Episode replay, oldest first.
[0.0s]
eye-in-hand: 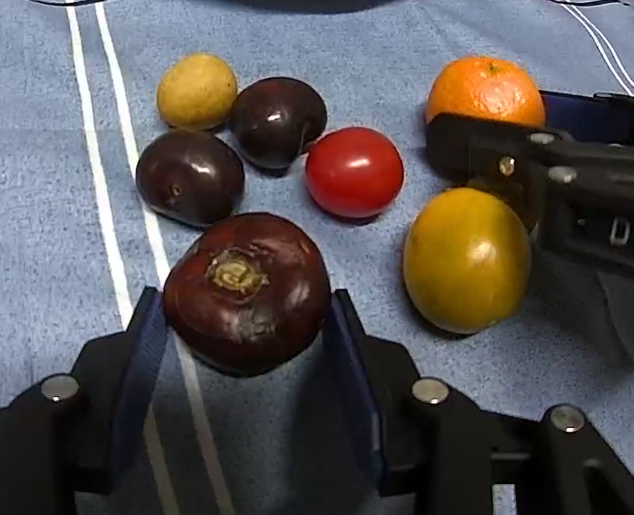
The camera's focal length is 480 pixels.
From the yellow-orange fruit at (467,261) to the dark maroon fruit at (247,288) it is 55 mm.
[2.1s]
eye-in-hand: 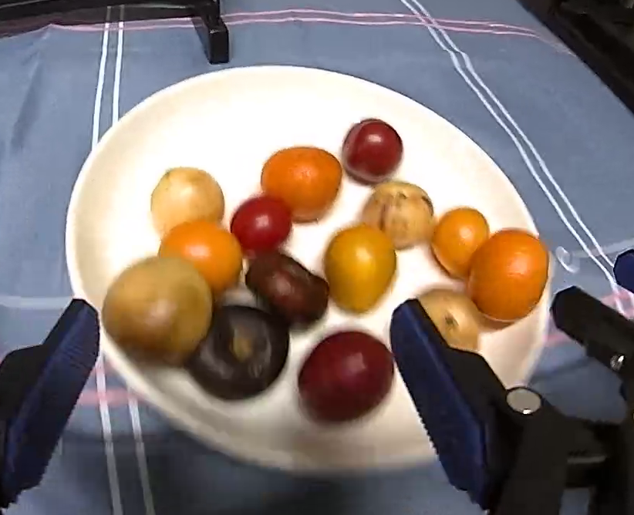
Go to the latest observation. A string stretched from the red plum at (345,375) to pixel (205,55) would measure 294 mm.
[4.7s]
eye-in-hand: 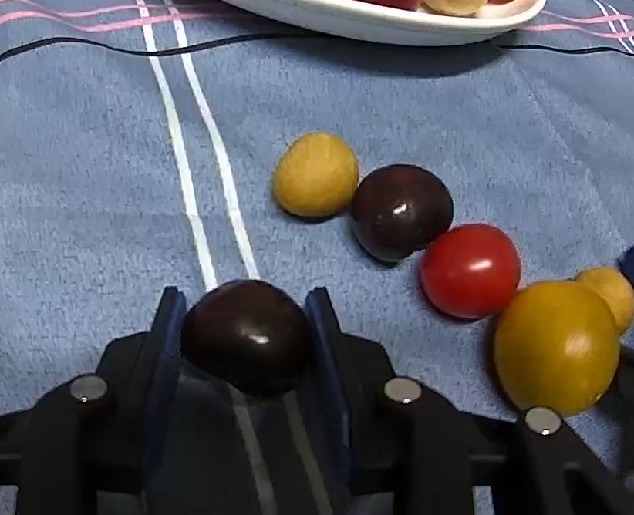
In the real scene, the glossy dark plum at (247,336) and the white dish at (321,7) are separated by 119 mm, point to point.
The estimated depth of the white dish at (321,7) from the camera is 154 mm.
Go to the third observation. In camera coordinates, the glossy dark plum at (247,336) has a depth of 106 mm.
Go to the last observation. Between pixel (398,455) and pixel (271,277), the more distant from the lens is pixel (271,277).
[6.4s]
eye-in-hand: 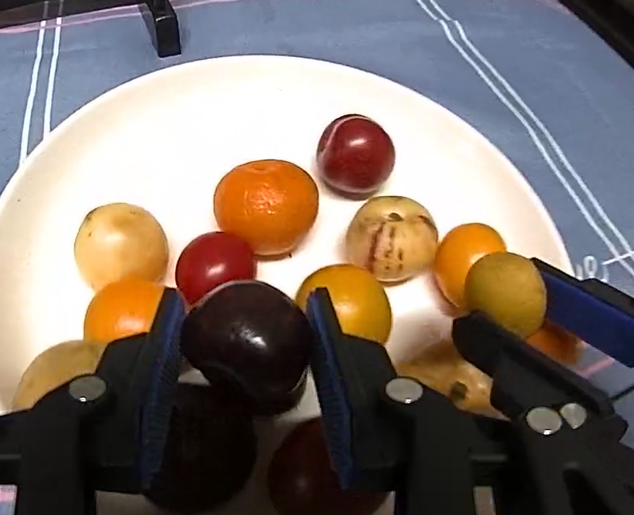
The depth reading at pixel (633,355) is 119 mm.
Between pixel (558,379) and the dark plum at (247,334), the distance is 77 mm.
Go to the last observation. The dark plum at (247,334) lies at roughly 106 mm from the camera.
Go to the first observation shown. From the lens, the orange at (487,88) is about 150 mm away.
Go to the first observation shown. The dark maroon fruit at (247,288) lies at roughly 113 mm from the camera.
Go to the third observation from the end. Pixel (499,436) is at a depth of 78 mm.
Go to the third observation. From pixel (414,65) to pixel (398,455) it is 172 mm.
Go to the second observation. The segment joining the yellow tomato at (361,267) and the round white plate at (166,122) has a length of 143 mm.
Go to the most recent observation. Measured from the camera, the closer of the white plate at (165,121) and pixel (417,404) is pixel (417,404).
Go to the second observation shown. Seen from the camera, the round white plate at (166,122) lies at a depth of 261 mm.
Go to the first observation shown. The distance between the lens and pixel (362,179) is 138 mm.
